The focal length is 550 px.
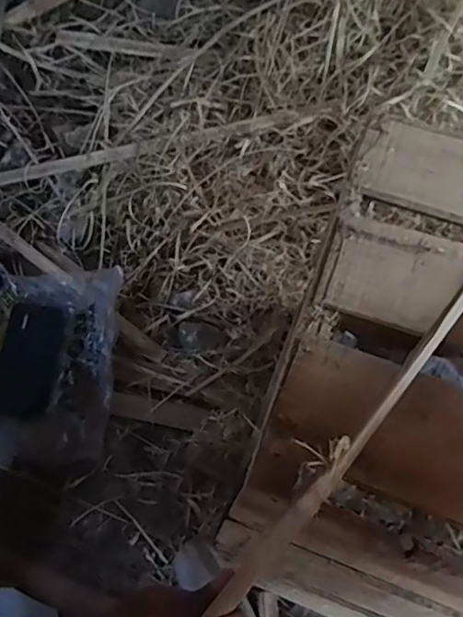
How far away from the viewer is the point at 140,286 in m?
0.86

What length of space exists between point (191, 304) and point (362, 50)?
1.539ft

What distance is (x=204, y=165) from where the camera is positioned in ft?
2.96

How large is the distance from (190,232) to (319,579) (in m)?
0.56

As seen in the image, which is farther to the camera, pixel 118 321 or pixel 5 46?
pixel 5 46

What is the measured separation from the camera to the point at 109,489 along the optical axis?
696 mm

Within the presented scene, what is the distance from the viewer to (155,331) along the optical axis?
80.9 cm

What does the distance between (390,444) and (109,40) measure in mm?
1003

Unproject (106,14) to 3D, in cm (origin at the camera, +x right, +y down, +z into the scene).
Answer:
(-25.1, -56.6, 111.8)

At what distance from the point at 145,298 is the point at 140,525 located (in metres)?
0.33

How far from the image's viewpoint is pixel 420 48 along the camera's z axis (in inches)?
35.72

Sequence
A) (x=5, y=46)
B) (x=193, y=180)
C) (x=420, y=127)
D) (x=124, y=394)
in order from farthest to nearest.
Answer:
(x=5, y=46)
(x=193, y=180)
(x=124, y=394)
(x=420, y=127)

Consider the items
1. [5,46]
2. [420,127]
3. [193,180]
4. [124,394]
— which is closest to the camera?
[420,127]

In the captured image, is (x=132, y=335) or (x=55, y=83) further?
(x=55, y=83)

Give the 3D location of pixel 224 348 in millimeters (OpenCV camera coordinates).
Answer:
(-14, 59, 786)

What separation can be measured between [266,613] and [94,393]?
1.147 feet

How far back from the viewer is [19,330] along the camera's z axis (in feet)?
2.56

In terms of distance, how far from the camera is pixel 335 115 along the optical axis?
2.965 feet

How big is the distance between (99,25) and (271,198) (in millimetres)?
539

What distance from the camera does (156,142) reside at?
916mm

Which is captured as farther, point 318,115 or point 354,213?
point 318,115

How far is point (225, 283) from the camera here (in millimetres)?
842

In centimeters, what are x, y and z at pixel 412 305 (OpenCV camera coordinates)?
(12.5, 0.0, 41.5)
